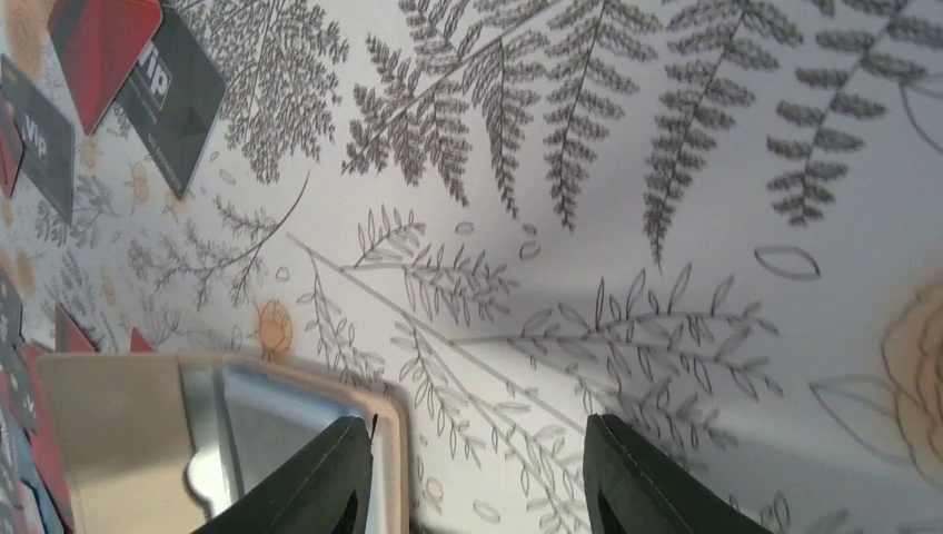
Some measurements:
Scanning the camera image from right to left, does the black card at pixel 47,132 show up later than the gripper? Answer: Yes
Ranking the objects by how close they appear to the image's bottom edge, closest first, does the red VIP card at pixel 102,30 rank above the black card at pixel 47,132? Answer: No
After applying np.flipud to the image, which would appear lower, the red VIP card at pixel 102,30 or the black card at pixel 47,132? Answer: The red VIP card
Suppose a hand presses on the camera-view right side of the black card at pixel 47,132 and shoves it sideways; will the black card at pixel 47,132 go toward the gripper or away from the gripper? Answer: Away from the gripper
